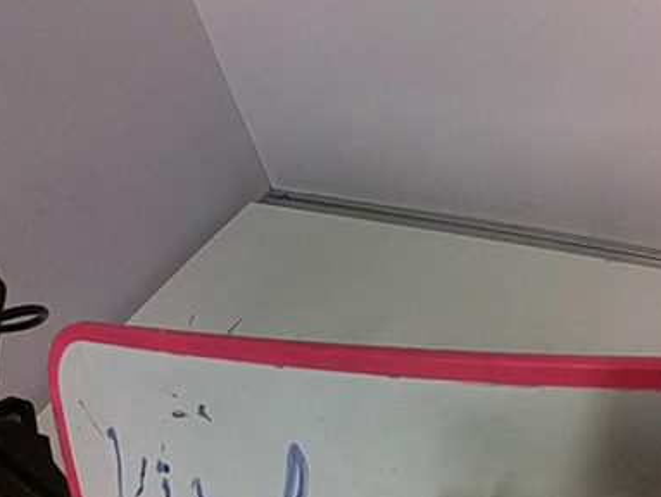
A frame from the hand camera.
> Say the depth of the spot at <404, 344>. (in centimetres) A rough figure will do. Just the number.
51
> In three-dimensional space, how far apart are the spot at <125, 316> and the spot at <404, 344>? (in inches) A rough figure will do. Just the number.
15
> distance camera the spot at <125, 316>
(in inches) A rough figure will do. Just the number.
28
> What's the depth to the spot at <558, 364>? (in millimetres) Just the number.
115
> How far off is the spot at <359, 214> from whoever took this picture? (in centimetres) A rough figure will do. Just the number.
71
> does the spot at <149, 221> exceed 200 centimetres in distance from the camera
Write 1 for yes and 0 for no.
0
